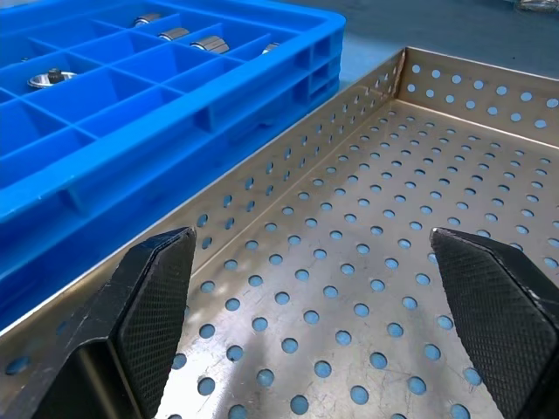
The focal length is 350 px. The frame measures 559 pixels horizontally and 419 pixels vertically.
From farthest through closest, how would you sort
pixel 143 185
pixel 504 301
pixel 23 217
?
pixel 143 185 > pixel 23 217 > pixel 504 301

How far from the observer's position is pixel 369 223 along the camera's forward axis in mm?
182

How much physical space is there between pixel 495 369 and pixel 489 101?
8.92 inches

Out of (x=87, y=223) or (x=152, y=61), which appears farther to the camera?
(x=152, y=61)

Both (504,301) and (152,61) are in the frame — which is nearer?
(504,301)

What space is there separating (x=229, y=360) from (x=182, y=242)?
0.07 meters

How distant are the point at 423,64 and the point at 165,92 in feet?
0.61

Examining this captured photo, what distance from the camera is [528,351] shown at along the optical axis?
63mm

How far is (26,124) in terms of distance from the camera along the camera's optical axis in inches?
7.42

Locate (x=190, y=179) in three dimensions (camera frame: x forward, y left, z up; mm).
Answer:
(177, 42, 15)

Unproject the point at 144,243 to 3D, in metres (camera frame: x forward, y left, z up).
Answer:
(0.083, 0.031, -0.008)

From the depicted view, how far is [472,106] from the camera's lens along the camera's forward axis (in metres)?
0.25

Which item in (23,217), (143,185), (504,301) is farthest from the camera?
(143,185)

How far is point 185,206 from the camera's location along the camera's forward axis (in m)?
0.14

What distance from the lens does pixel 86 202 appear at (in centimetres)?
12.8

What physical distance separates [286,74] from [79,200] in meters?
0.14

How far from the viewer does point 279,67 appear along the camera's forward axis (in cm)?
19.8

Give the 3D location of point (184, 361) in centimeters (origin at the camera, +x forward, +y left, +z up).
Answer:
(13.1, 3.4, -5.9)

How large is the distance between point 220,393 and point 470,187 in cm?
17.6

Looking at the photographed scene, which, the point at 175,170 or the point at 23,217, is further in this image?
the point at 175,170

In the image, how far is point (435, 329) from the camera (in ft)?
0.46

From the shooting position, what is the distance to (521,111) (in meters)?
0.23
